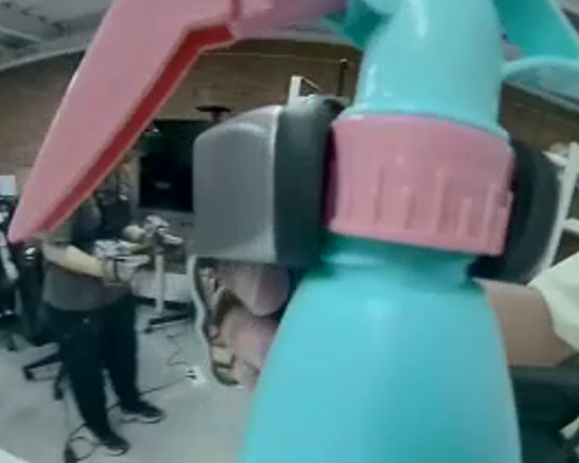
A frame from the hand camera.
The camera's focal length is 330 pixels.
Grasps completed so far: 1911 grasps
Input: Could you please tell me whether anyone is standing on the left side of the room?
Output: Yes, someone is standing on the left.
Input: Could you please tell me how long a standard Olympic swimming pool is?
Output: A standard Olympic swimming pool is 50 metres long.
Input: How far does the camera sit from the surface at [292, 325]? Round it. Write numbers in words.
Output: six centimetres
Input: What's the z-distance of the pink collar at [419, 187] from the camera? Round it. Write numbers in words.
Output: six centimetres
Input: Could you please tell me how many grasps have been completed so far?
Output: 1911 grasps have been completed so far.
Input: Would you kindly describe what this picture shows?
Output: A teal and pink spray bottle is seen up close in front of dark gripper pads, with a person and some equipment in the room behind it.
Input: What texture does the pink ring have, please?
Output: Raised vertical ridges
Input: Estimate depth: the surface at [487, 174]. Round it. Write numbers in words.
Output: five centimetres
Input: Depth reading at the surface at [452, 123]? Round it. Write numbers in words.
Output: six centimetres
